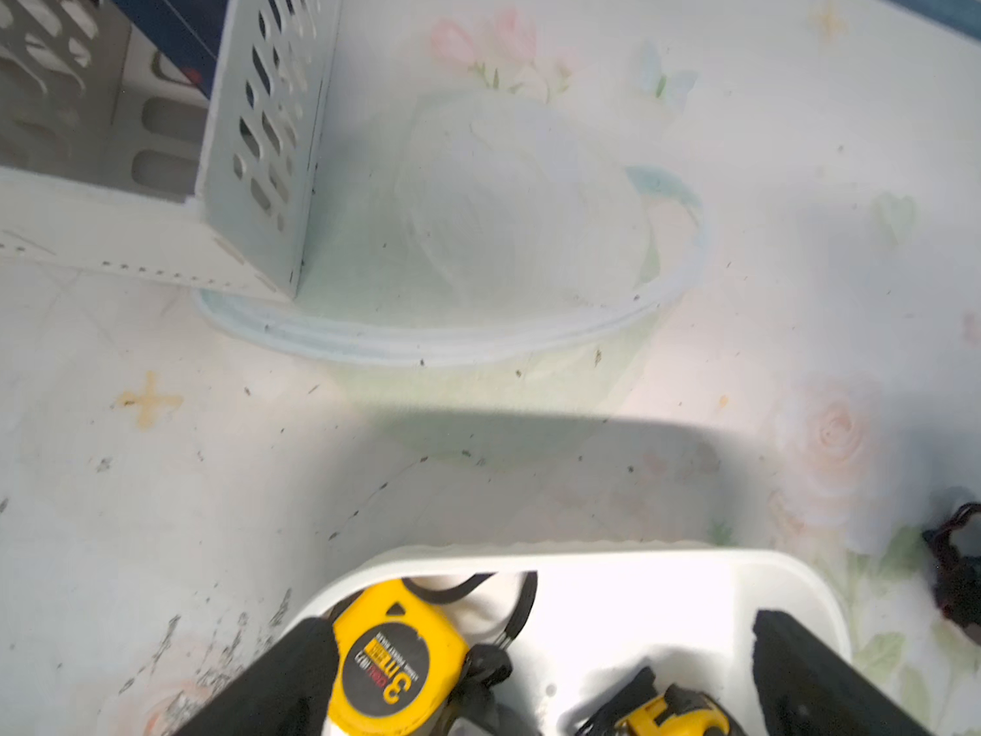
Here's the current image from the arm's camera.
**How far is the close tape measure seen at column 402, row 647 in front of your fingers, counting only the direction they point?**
Around 0.056 m.

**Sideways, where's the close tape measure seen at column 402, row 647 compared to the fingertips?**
Left by 0.060 m.

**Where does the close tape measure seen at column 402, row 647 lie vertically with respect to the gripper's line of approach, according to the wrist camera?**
Down by 0.095 m.

